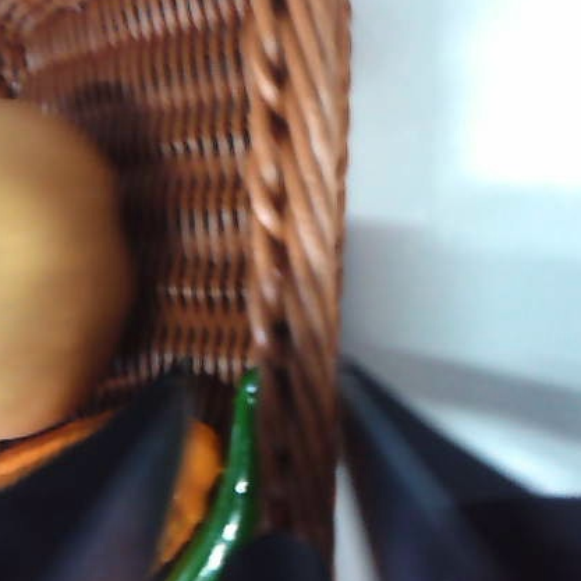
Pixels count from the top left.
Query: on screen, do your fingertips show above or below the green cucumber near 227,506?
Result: Above.
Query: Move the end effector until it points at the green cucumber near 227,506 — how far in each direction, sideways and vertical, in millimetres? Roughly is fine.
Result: Left by 7 millimetres, down by 0 millimetres.
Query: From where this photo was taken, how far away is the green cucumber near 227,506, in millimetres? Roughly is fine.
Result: 98 millimetres.
